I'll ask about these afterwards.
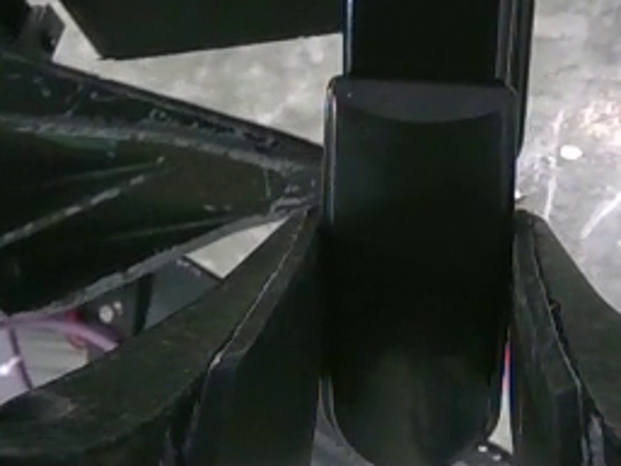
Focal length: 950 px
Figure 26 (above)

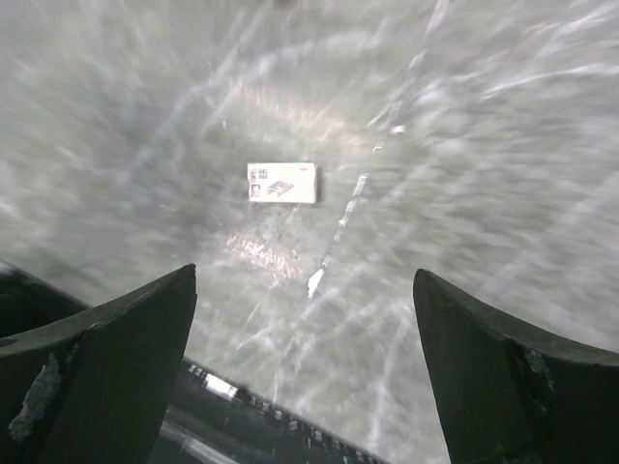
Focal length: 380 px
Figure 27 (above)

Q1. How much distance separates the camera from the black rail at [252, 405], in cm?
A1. 33.4 cm.

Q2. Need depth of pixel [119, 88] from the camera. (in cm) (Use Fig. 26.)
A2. 18.4 cm.

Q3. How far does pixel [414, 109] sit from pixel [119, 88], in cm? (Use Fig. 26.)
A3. 7.9 cm.

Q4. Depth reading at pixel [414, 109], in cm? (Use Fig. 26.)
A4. 12.3 cm.

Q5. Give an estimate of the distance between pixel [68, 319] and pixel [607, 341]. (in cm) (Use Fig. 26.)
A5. 55.9 cm.

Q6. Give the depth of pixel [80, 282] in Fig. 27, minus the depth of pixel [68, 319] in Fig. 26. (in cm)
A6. -26.8 cm.

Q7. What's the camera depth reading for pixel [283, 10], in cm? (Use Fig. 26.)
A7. 23.3 cm.

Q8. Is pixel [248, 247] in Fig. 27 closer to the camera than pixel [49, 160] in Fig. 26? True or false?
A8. False.

